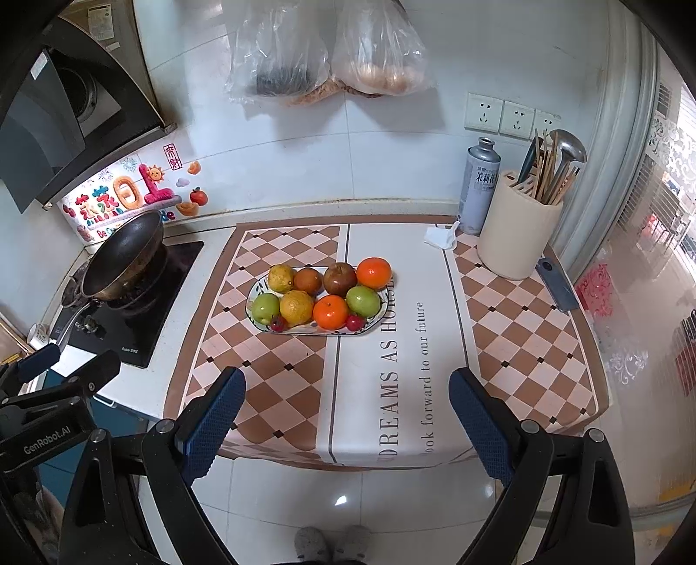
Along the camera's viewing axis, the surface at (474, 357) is 0.43 metres out.
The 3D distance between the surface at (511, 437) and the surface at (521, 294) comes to 0.54 metres.
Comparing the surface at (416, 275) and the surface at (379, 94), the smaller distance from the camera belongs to the surface at (379, 94).
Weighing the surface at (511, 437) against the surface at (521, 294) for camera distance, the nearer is the surface at (511, 437).
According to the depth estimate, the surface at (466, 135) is 0.49 metres from the camera.
